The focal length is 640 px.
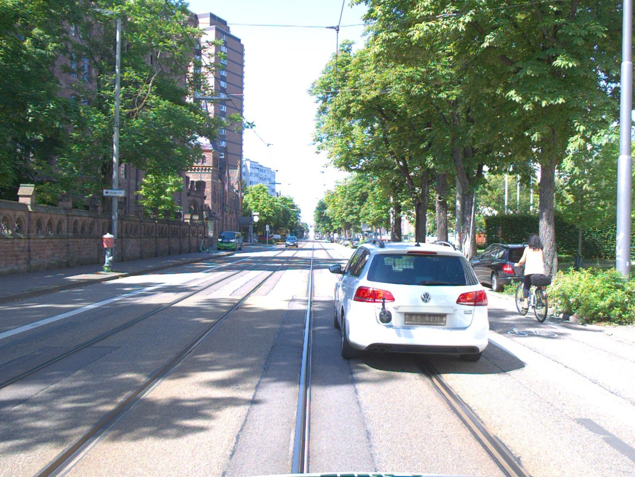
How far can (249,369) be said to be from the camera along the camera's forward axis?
23.7ft

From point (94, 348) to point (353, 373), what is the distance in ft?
11.9

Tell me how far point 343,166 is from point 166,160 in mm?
12468

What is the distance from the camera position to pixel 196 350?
852 cm

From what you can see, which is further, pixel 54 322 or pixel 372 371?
pixel 54 322

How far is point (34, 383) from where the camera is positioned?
21.3 feet

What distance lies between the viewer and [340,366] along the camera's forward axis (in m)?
7.54

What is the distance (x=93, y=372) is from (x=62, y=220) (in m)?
19.2

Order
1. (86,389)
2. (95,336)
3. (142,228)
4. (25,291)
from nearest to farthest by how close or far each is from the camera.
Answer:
(86,389) → (95,336) → (25,291) → (142,228)

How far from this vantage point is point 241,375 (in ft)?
22.9

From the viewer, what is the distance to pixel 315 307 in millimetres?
13856

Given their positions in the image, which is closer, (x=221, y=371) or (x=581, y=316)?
(x=221, y=371)

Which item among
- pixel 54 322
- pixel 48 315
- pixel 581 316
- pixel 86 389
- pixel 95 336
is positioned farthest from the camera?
pixel 581 316

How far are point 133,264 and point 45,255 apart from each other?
22.5 ft

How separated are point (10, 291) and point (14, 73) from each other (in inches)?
467

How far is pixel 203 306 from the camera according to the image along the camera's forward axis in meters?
13.5

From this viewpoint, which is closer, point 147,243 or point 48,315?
point 48,315

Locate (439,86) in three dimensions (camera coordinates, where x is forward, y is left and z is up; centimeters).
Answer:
(1996, -385, 454)

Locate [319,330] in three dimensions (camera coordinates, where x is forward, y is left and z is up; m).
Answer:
(10.30, -0.03, -1.41)

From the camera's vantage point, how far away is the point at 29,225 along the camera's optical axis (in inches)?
864

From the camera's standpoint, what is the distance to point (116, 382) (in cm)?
661

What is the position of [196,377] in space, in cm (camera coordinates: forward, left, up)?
(686, 129, -140)

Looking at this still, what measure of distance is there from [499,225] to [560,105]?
75.4 ft
